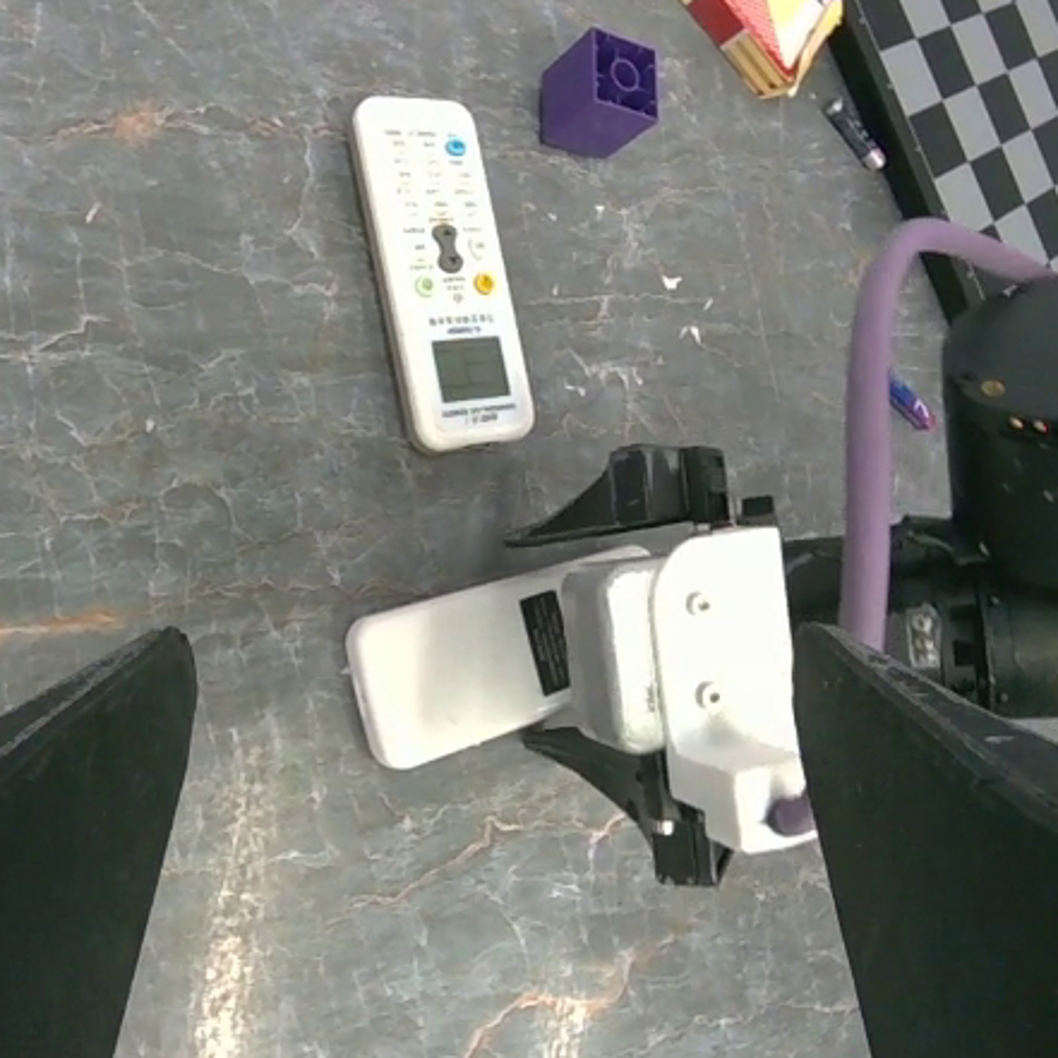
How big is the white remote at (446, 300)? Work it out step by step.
True size ≈ 12.9 cm
Opposite edges: (407, 100), (475, 444)
Size in pixels = √((475 − 407)² + (444 − 100)²) = 351 px
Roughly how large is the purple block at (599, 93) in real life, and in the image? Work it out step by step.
True size ≈ 4.7 cm
Opposite edges: (540, 93), (656, 93)
Size in pixels = 656 − 540 = 116 px
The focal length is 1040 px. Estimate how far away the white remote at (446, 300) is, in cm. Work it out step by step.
Distance from the camera = focal length × true size ÷ size in pixels = 1040 × 12.9 ÷ 351 = 38.2 cm
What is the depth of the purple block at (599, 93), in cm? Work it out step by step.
Distance from the camera = focal length × true size ÷ size in pixels = 1040 × 4.7 ÷ 116 = 42.1 cm
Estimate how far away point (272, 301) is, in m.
0.367
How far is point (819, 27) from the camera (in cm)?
50.2
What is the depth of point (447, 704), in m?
0.362
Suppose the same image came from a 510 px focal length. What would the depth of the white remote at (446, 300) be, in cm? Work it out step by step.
Distance from the camera = focal length × true size ÷ size in pixels = 510 × 12.9 ÷ 351 = 18.7 cm
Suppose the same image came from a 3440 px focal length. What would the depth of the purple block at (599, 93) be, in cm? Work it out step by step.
Distance from the camera = focal length × true size ÷ size in pixels = 3440 × 4.7 ÷ 116 = 139.4 cm
